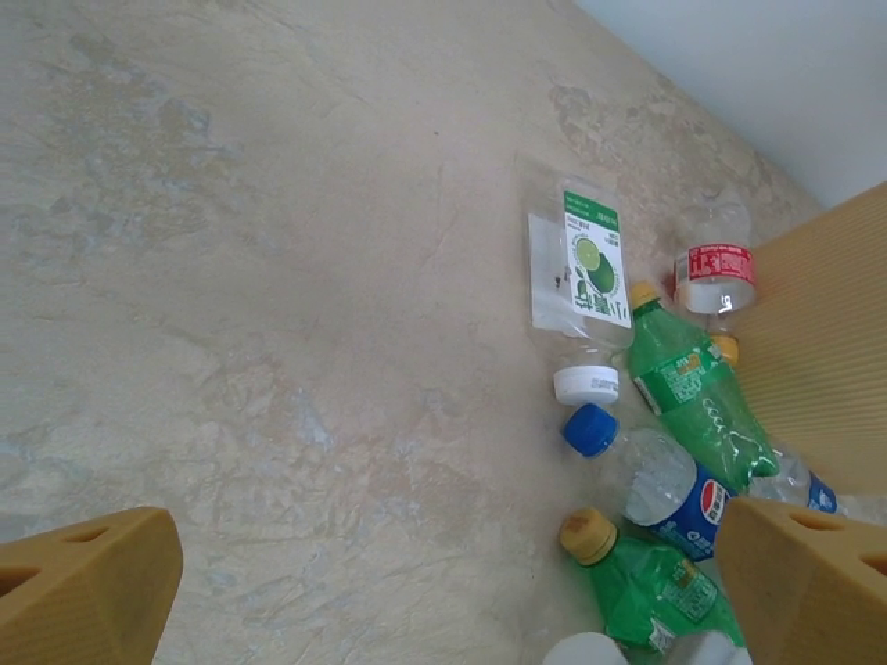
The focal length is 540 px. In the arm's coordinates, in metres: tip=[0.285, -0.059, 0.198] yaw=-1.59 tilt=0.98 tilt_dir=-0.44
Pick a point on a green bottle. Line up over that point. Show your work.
Green bottle: at (679, 370)
Spot straight below the gripper: (224, 542)
Offset right in the image ≈ 0.276 m
Offset up in the image ≈ 0.116 m
Image right, in the arm's axes = (cos(yaw), sin(yaw)) = (cos(-1.59), sin(-1.59)) = (-0.019, -1.000)
Image up, in the arm's axes = (-sin(yaw), cos(yaw)) = (1.000, -0.019)
Move = offset right × image right + offset up × image up = 0.276 × (-0.019, -1.000) + 0.116 × (1.000, -0.019) = (0.111, -0.278) m
Target = tip + move = (0.285, -0.059) + (0.111, -0.278) = (0.396, -0.337) m
Length of the move = √(0.111² + (-0.278)²) = 0.299 m
Lined up to begin with (within 0.02 m)? 0.299 ≥ 0.02, so no
